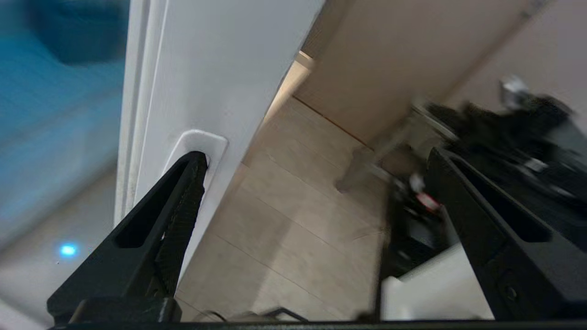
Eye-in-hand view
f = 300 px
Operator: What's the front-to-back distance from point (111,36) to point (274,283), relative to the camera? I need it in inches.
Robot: 40.1 inches
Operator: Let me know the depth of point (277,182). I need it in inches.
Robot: 74.2 inches
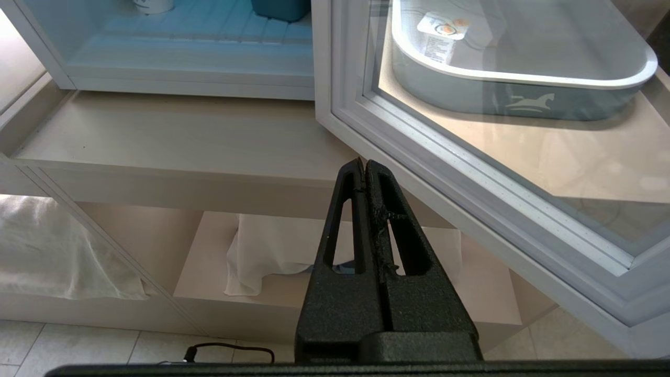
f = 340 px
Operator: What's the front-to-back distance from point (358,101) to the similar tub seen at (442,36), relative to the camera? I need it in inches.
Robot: 4.0 inches
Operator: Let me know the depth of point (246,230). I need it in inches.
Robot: 28.2 inches
